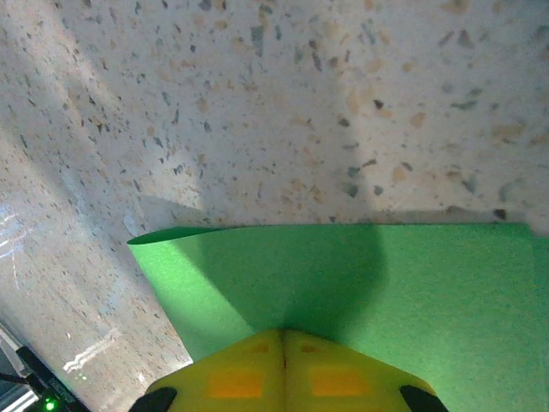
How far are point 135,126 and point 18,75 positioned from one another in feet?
0.20

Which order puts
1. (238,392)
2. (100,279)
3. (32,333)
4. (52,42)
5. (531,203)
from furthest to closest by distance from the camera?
(32,333) > (100,279) > (52,42) > (238,392) > (531,203)

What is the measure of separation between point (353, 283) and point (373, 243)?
11 millimetres

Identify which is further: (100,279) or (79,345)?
(79,345)

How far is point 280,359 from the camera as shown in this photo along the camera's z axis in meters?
0.07

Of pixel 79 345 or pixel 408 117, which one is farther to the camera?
pixel 79 345

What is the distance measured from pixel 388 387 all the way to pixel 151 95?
0.08m

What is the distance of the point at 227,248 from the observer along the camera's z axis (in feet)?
0.29

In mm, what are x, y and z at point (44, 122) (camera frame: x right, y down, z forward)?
(-77, -28, 123)

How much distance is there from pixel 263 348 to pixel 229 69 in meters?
0.06

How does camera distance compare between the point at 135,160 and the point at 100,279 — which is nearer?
the point at 135,160

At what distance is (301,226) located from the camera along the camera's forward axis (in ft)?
0.23

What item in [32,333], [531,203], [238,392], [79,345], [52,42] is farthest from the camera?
[32,333]

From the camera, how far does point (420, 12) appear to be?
4.4 cm

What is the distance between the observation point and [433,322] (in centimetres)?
6.2

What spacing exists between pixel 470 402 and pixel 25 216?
0.21 metres

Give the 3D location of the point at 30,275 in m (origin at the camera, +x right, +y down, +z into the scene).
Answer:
(-0.164, 0.047, 0.243)

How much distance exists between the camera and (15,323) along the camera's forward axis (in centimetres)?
40.0

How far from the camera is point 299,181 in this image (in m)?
0.07

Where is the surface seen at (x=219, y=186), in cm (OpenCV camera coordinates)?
(-1.2, -0.4, 8.1)

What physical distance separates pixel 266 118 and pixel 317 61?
1.5 centimetres

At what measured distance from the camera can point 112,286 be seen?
0.504 feet

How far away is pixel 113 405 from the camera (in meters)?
0.27
